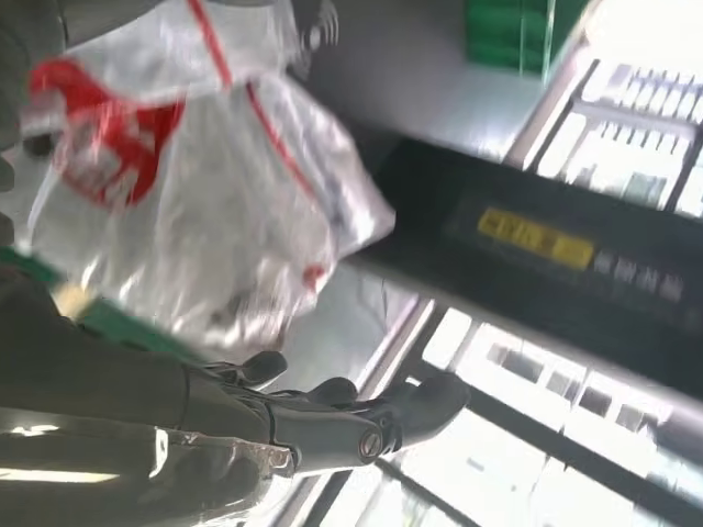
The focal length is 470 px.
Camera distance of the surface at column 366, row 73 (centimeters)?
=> 39.8 cm
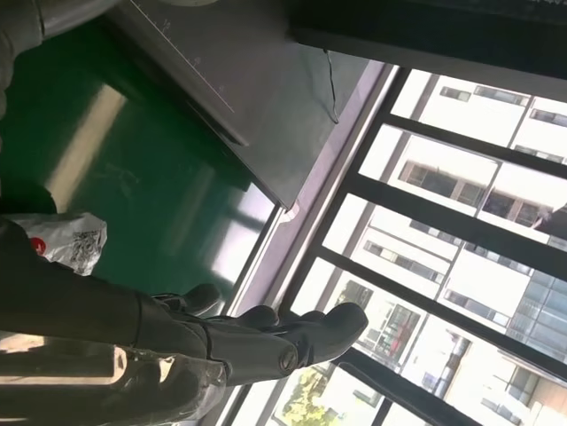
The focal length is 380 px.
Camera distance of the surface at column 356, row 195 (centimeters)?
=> 322.6 cm
